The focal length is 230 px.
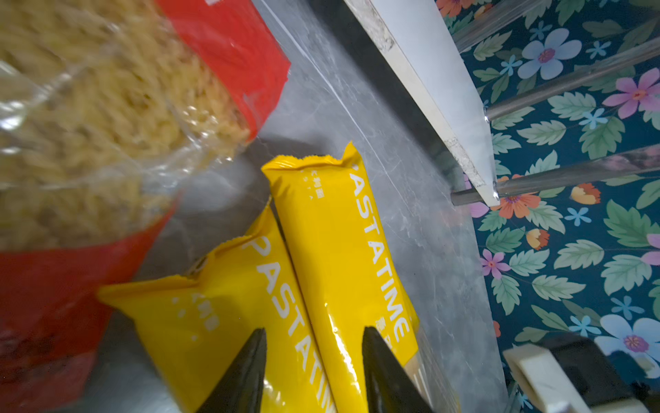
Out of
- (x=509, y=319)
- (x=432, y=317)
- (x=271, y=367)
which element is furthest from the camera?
(x=509, y=319)

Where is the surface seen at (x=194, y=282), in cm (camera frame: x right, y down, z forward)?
(-5.3, 3.0, 10.1)

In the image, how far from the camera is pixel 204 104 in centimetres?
10.5

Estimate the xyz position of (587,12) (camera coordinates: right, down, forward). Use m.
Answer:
(0.497, -0.337, 0.425)

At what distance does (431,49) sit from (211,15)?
0.275 metres

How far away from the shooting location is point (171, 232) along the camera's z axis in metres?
0.124

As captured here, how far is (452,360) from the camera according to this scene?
1.030 ft

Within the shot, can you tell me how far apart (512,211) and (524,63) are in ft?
0.968

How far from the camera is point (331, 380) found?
139 mm

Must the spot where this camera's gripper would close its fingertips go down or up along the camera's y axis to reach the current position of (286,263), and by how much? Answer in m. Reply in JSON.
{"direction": "up", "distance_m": 0.021}

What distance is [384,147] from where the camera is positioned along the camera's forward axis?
0.962 ft

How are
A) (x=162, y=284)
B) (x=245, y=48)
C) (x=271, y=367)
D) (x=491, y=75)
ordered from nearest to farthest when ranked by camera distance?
(x=271, y=367) < (x=162, y=284) < (x=245, y=48) < (x=491, y=75)

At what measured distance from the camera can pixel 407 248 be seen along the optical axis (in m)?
0.286

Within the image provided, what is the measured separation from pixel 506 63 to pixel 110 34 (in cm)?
69.9

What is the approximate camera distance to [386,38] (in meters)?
0.204

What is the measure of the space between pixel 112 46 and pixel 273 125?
0.105 m

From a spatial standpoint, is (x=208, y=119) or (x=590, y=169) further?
(x=590, y=169)

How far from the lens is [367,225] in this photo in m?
0.160

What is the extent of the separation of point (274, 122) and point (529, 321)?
2.031ft

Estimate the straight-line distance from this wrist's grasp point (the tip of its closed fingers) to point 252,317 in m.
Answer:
0.036

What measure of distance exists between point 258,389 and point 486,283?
627 mm

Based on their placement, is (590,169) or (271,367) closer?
(271,367)

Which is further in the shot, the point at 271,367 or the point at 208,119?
the point at 208,119

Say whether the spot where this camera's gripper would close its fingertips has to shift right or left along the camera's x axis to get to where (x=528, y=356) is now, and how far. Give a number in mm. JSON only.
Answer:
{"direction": "right", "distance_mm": 137}

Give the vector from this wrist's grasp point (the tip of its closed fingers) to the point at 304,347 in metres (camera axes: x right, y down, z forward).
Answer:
(-0.007, 0.022, 0.037)

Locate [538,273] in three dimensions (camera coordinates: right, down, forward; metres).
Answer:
(0.448, 0.121, 0.465)

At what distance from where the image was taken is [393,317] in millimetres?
163
